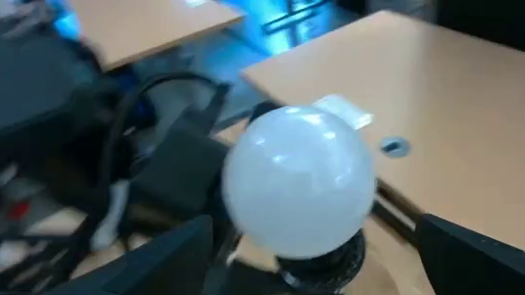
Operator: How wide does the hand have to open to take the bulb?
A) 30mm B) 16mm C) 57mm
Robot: C
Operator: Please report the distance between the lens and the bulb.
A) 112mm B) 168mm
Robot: A
